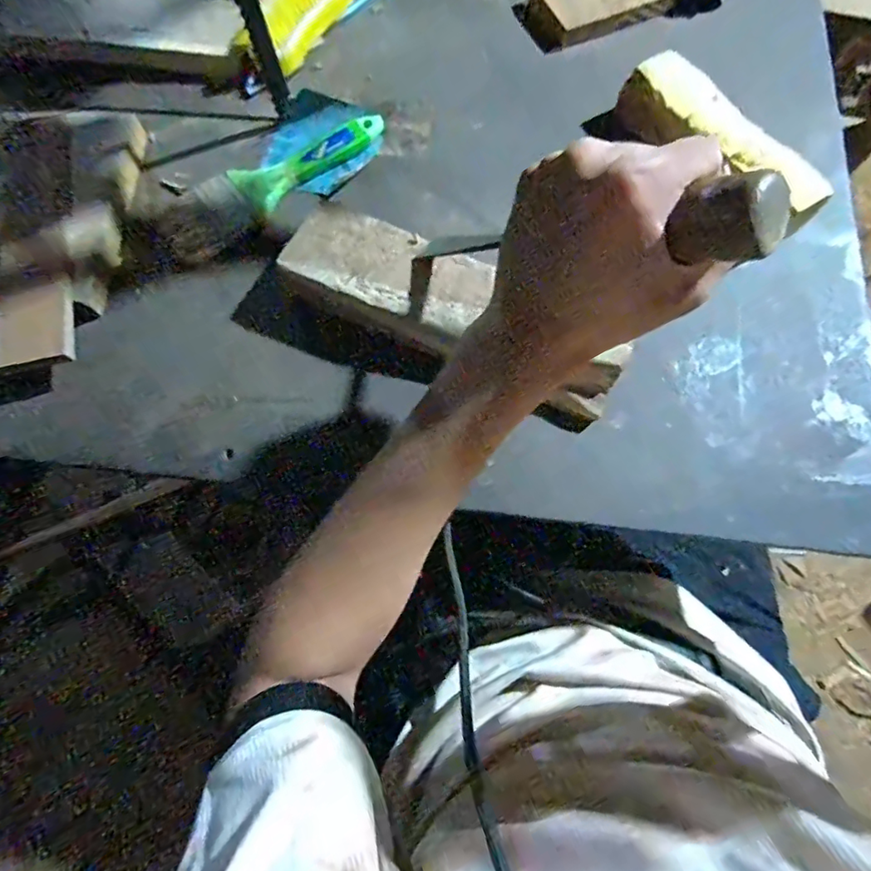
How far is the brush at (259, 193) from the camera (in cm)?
42.8
